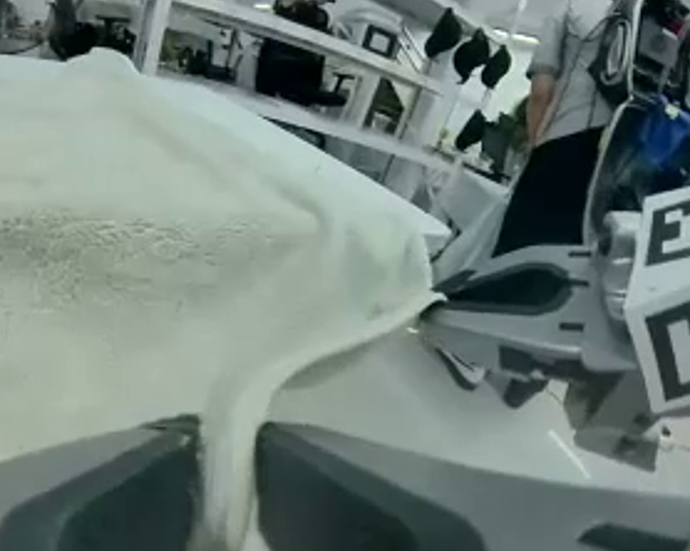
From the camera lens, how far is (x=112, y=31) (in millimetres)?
1957

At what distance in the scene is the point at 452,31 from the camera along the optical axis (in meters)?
1.75

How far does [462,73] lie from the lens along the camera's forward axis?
6.545ft

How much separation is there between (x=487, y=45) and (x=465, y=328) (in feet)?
7.37

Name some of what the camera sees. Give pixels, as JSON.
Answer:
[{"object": "cloth", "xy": [75, 239]}]

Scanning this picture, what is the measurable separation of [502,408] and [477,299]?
1549 mm

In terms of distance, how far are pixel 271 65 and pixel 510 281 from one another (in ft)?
10.21

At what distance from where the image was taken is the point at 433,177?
2798 millimetres

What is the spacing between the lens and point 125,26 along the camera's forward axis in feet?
6.48

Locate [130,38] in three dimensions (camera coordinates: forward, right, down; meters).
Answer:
(2.115, -1.473, -1.769)

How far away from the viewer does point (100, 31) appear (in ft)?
6.24

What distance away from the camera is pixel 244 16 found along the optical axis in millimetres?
1261

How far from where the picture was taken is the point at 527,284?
0.25 m

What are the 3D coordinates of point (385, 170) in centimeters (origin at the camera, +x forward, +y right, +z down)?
(292.7, 33.7, -81.0)
